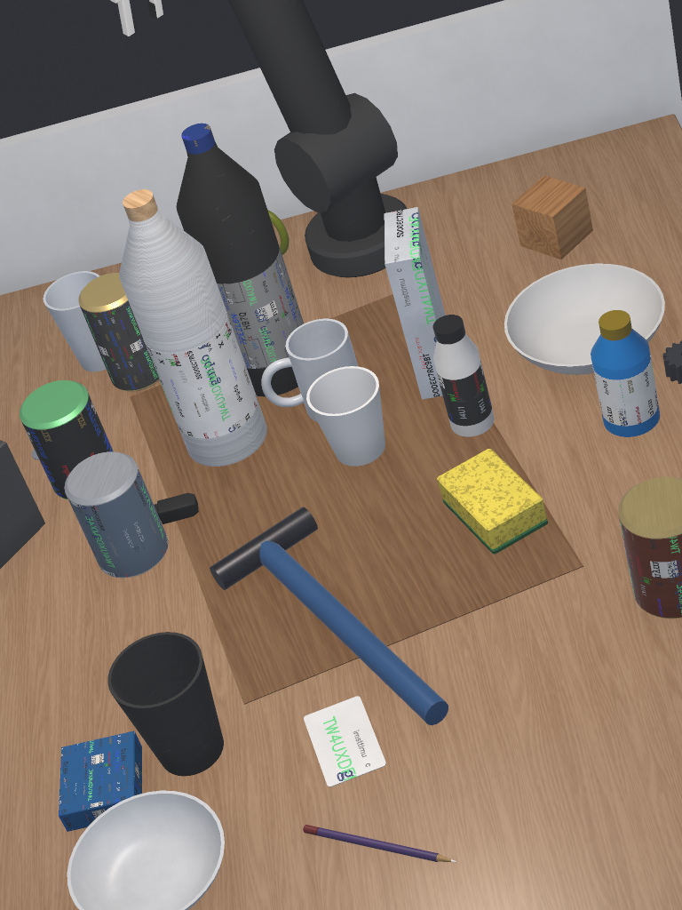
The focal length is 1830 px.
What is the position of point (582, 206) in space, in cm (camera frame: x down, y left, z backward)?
(-27.5, -26.7, -202.8)

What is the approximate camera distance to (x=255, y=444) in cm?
191.2

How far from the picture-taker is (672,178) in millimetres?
2097

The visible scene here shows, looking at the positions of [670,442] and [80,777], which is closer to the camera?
[80,777]

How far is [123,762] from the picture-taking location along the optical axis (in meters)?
1.61

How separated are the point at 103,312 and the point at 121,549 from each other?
302mm

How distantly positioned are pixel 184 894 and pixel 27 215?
959mm

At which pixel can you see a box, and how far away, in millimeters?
(98, 778), 1604 millimeters

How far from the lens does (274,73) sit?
198.3 cm

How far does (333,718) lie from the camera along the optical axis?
1.62m

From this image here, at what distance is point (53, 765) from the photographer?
1.66m

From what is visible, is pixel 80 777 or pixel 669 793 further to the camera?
pixel 80 777

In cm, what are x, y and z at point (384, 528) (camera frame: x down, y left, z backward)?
(7.1, -4.3, -178.4)

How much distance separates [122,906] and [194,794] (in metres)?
0.12

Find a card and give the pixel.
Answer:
(344, 741)

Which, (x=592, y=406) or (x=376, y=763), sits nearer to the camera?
(x=376, y=763)

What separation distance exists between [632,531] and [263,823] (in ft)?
1.31

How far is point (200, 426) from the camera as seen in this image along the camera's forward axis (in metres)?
1.88

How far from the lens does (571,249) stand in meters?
2.04
